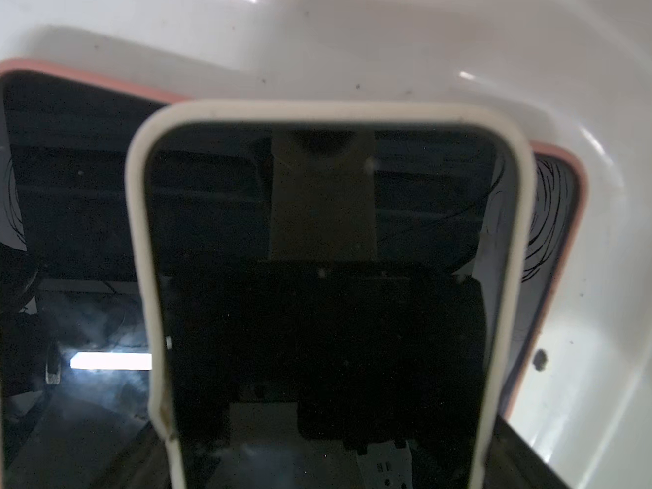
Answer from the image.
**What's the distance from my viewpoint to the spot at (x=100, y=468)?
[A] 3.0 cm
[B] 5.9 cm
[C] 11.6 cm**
[C]

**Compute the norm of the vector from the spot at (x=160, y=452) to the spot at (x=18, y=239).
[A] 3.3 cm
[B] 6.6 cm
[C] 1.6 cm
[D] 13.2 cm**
[B]

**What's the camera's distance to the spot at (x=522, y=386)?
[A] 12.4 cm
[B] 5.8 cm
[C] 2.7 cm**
[A]

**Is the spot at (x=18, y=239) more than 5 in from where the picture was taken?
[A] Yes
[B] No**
[B]

